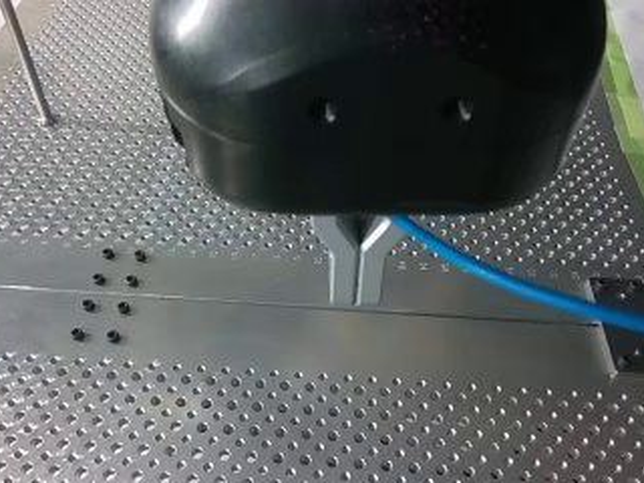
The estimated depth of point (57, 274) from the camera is 55.4 cm.
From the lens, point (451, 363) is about 50.7 cm away.
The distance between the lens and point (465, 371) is 50.2 cm.
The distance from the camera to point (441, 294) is 55.4 cm.
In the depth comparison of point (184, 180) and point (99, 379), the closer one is point (99, 379).
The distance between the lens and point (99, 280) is 54.9 cm.
